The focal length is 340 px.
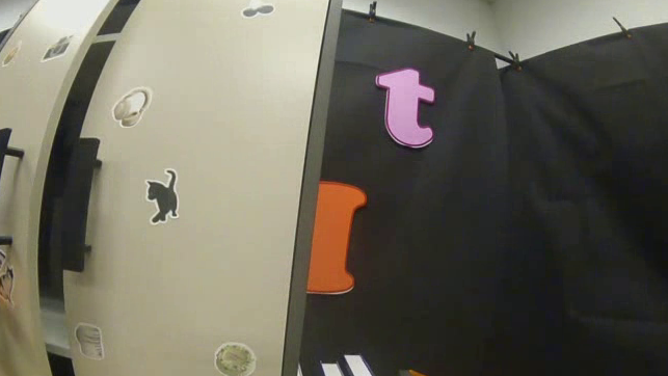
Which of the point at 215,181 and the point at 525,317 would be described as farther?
the point at 525,317

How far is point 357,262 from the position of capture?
0.873 meters

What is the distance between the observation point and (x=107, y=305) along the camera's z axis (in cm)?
26.1

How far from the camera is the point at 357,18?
1.060 m

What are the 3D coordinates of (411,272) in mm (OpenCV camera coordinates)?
(223, 264, 888)

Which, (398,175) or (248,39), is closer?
(248,39)

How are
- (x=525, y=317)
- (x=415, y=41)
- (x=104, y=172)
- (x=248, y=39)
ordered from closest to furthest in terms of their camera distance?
1. (x=104, y=172)
2. (x=248, y=39)
3. (x=525, y=317)
4. (x=415, y=41)

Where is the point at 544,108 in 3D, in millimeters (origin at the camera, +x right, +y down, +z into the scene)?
(693, -331, 919)

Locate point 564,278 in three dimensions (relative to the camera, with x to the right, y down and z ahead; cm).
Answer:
(65.7, 25.2, 74.0)

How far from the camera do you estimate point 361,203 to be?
90.2 centimetres

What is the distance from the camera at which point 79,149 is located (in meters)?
0.245

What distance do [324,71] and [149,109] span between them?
0.651 ft

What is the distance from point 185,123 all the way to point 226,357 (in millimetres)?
279

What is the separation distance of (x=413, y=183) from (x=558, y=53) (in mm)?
785

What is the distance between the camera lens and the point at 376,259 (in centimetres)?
88.2

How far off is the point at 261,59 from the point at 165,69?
107 millimetres

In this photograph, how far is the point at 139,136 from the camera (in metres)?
0.296

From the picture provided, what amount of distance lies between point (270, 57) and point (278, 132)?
0.350ft

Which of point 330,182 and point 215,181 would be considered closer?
point 215,181

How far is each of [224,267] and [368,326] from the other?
671 mm

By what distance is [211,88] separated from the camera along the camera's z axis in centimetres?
32.5

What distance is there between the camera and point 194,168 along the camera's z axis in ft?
1.007

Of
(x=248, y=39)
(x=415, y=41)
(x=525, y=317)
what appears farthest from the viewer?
(x=415, y=41)
